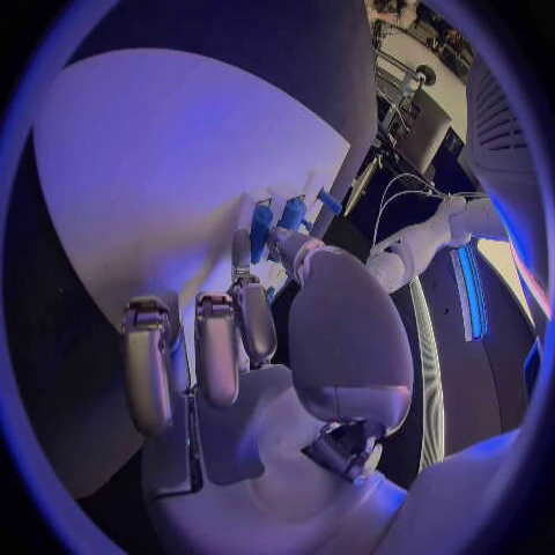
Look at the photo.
Prompt: What depth would a depth sensor at the camera report for the spot at pixel (244, 116), in centimeters? Answer in JSON.
Response: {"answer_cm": 6.7}

Prompt: Where along the depth axis is the spot at pixel (349, 162), counting from the camera, in centimeters? Answer in JSON.
Response: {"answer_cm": 32.0}

Prompt: Checking: how far is the spot at pixel (258, 147) from my camera right now, in centimeters? Answer in JSON.
Response: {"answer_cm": 8.9}

Prompt: Of the spot at pixel (389, 257) and the spot at pixel (276, 183), which one is farther from the camera? Answer in JSON.
Response: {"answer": "spot at pixel (389, 257)"}

Prompt: How far into the scene is the spot at pixel (310, 108), counting from the camera, in centimeters? Answer in JSON.
Response: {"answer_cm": 10.0}

Prompt: How far away does the spot at pixel (219, 176) sit from the point where this was shot, in centimeters? Answer in JSON.
Response: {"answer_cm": 8.0}

